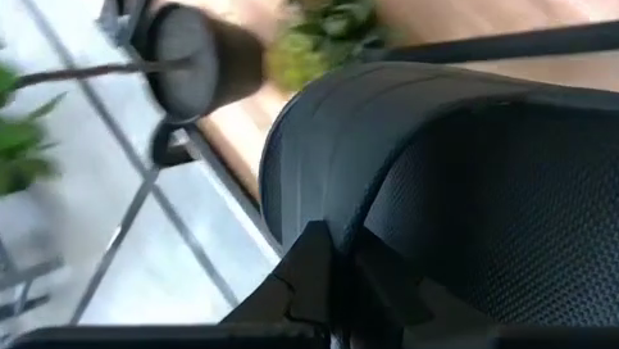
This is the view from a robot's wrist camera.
[INFO] more remote of the surface at (358, 311) and the surface at (146, 202): the surface at (146, 202)
[INFO] more distant of the surface at (312, 205) / the surface at (114, 255): the surface at (114, 255)
[INFO] distance camera to the surface at (110, 168): 2.48 m
[INFO] the surface at (132, 249) observed depth: 2.55 m
